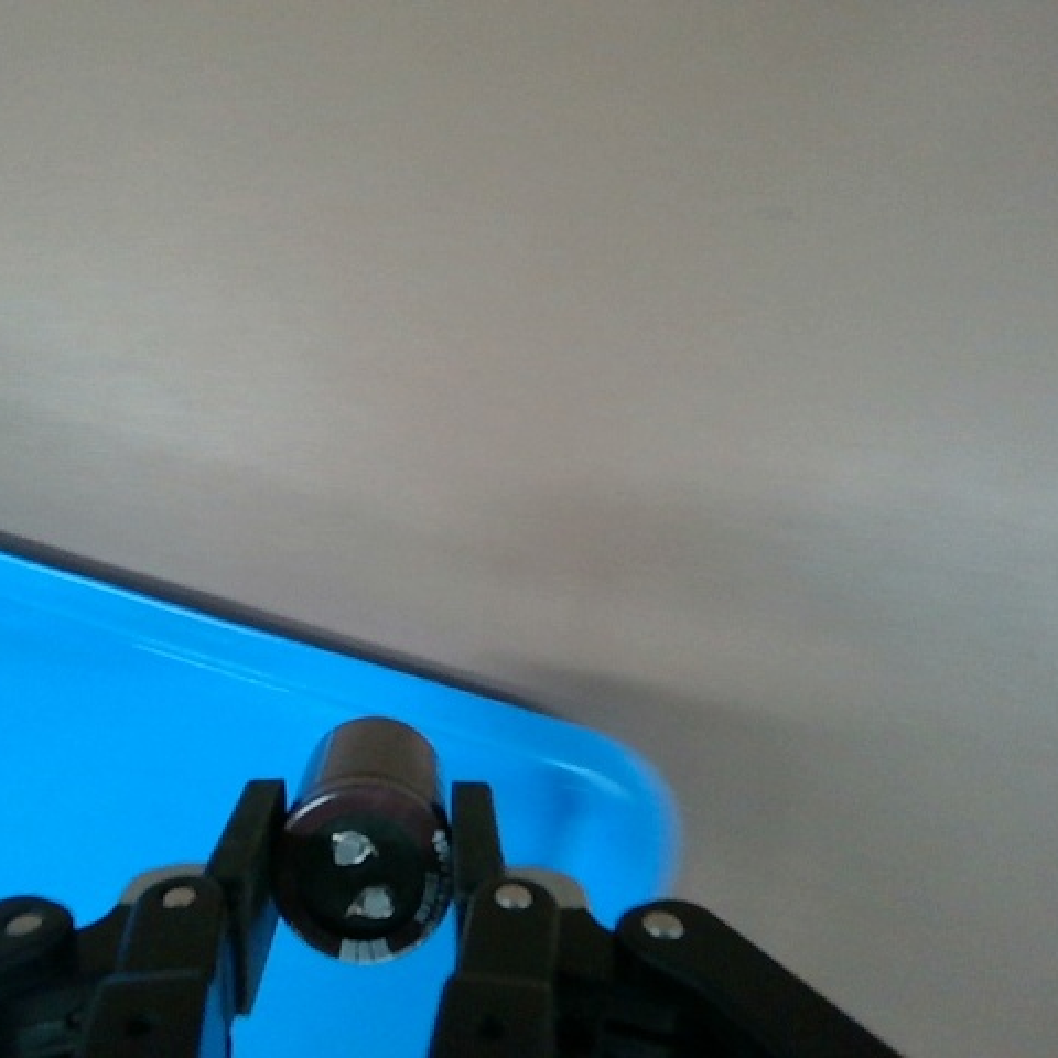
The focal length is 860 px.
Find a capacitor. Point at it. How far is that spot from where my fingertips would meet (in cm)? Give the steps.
Where the fingertips would meet: pixel (365, 861), depth ~ 16.4 cm
Capacitor: pixel (364, 849), depth ~ 13.8 cm
Forward = object depth - fingertip depth = 13.8 - 16.4 = -2.6 cm
Right of the fingertips ~ 0.1 cm
Down from the fingertips ~ -1.2 cm
Total distance = sqrt(forward**2 + right**2 + down**2) = sqrt((-2.6)**2 + 0.1**2 + (-1.2)**2) = 2.9 cm
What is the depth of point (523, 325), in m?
0.291
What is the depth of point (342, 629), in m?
0.302
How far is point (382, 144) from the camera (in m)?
0.289
